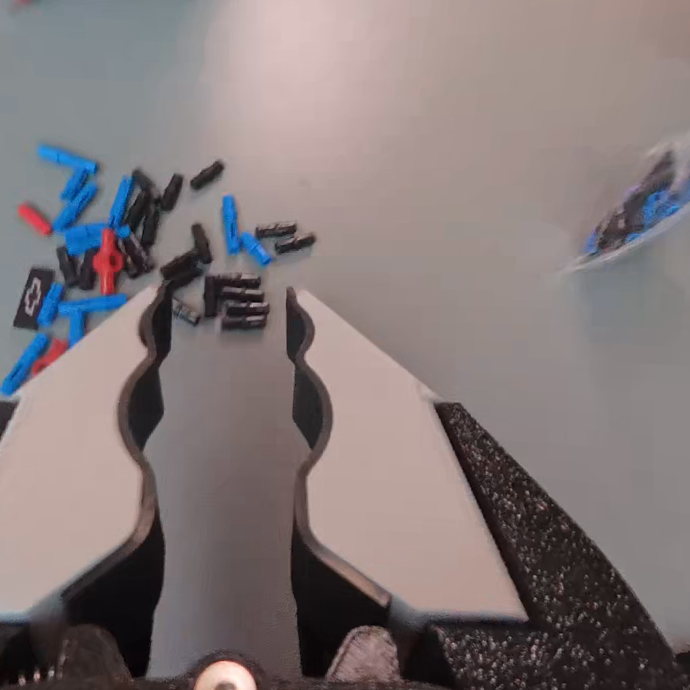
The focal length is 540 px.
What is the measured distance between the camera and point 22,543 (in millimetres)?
63

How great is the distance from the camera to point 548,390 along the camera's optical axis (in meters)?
0.224

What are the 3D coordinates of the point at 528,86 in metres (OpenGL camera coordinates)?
(0.081, 0.122, -0.279)

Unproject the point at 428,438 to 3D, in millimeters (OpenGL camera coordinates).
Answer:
(12, -15, -92)

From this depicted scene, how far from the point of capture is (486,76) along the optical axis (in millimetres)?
275

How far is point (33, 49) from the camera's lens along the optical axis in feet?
0.695

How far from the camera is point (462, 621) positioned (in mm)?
66

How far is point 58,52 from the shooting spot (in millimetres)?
215

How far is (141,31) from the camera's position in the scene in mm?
231

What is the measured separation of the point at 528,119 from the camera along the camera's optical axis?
272 mm

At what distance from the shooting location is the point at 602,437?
8.81 inches

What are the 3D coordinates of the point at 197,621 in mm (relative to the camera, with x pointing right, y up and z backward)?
(-47, -85, -160)
